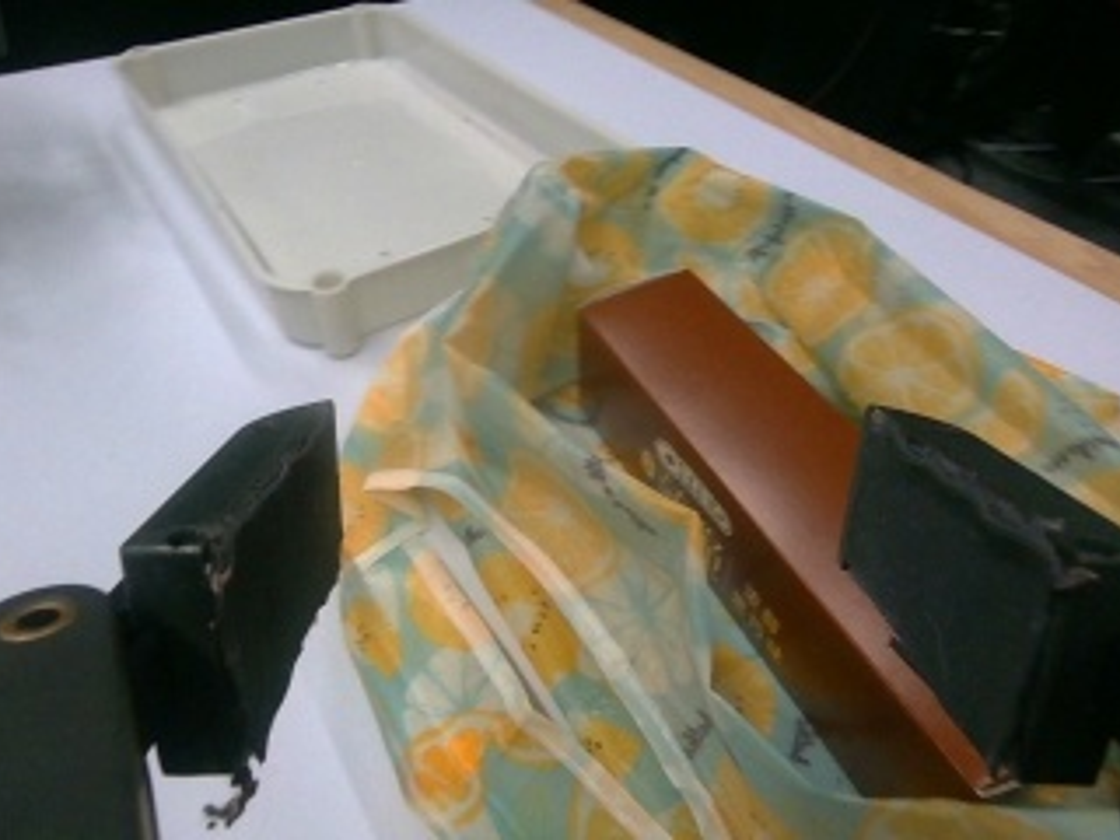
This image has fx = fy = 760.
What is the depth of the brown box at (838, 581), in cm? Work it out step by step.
Real size ≈ 18.3 cm
Edge pixels: (627, 290), (991, 792)
Size in the image = sqrt((991 - 627)^2 + (792 - 290)^2) = 620 px
Depth = focal length * real size / size in the image = 760 * 18.3 / 620 = 22.4 cm
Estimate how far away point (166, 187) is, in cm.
45.1
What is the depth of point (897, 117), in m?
1.71
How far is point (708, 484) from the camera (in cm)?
22.8
